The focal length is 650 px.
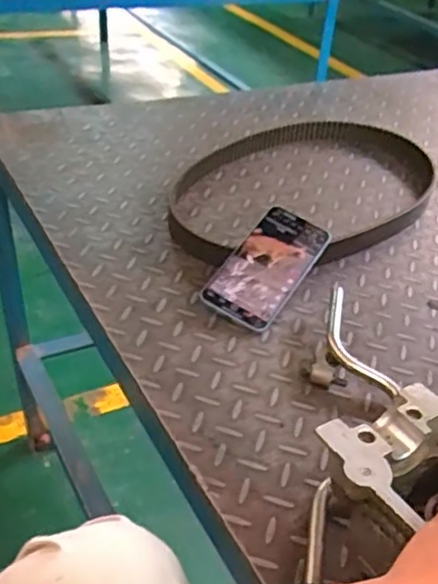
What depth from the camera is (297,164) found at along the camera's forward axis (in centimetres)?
90.4

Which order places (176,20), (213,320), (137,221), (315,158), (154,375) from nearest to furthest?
(154,375) < (213,320) < (137,221) < (315,158) < (176,20)

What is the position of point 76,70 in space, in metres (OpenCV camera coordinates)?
(-0.545, -0.847, 2.646)

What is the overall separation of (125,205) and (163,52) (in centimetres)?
200.3

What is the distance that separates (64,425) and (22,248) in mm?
831

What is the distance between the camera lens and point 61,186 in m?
0.807

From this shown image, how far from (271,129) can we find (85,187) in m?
0.281

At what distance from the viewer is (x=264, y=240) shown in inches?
27.01

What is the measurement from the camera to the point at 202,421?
53.9 centimetres

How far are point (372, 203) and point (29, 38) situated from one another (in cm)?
211.3

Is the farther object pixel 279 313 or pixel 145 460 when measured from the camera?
pixel 145 460

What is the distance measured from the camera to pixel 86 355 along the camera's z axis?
1461 millimetres

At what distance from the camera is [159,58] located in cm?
263.3

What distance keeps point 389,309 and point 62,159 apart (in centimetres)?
46.3

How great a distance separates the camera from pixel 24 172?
2.748 feet

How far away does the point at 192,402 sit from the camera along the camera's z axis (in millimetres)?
553

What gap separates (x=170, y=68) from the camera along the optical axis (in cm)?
268.0

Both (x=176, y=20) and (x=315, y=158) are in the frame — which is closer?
(x=315, y=158)

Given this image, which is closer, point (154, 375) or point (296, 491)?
point (296, 491)

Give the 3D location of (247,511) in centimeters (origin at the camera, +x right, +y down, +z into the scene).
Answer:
(2.1, 16.3, 47.2)

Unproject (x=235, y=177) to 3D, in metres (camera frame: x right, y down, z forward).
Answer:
(0.022, -0.148, 0.866)

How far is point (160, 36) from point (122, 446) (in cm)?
172.9

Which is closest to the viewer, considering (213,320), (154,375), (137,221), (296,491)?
(296,491)
